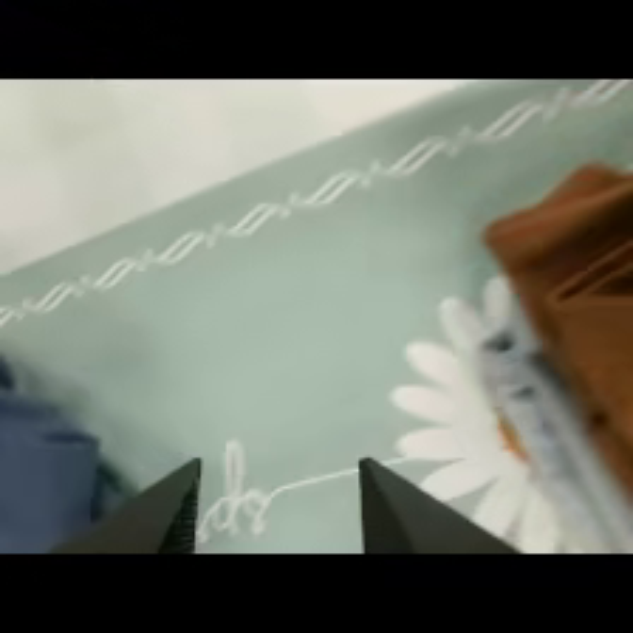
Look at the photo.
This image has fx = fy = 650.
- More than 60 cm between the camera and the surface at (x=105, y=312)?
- no
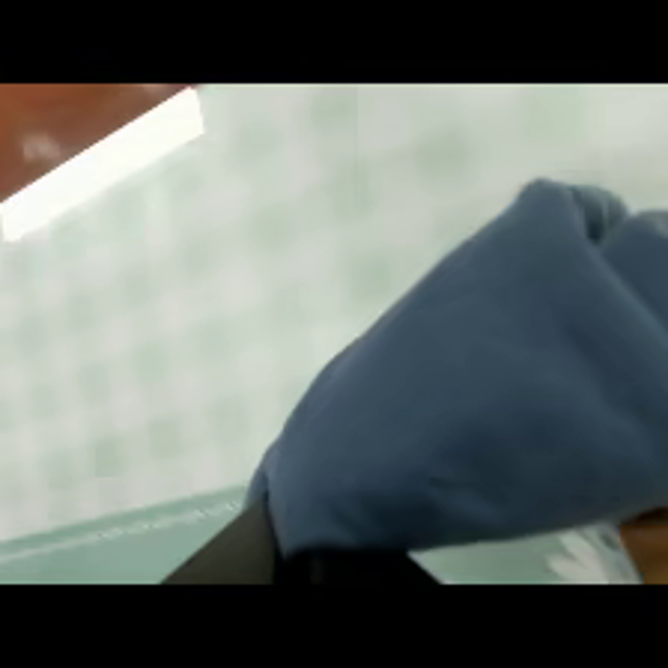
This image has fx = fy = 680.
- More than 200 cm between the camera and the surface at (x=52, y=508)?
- no
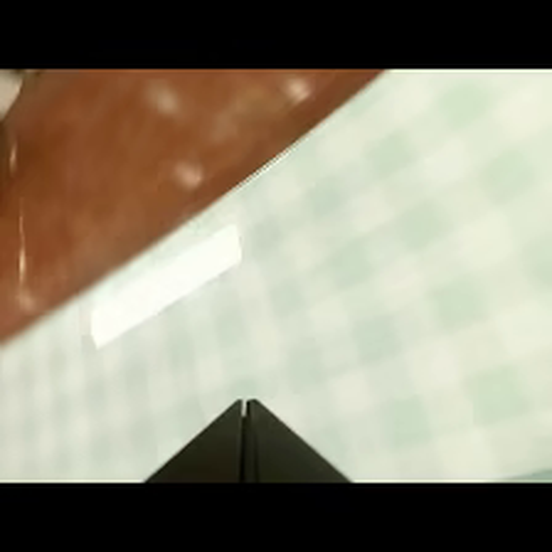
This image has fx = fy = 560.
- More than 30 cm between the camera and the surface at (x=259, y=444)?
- no
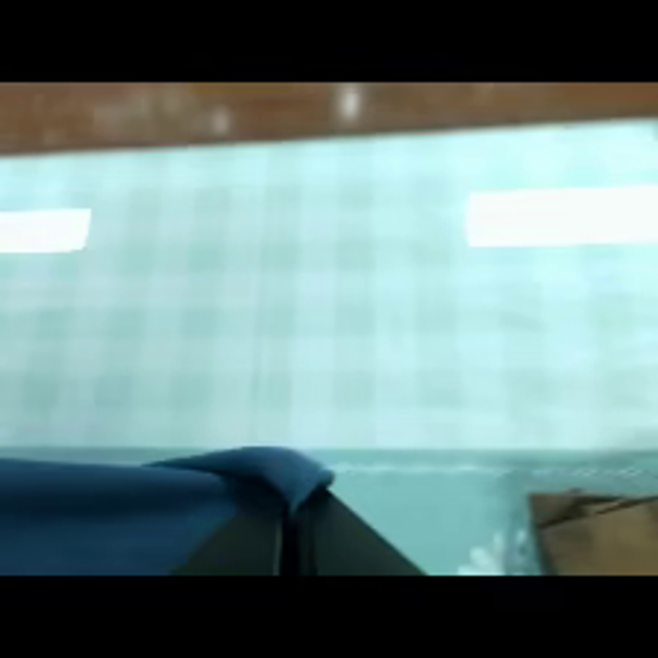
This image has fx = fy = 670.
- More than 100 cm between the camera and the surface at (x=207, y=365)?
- no
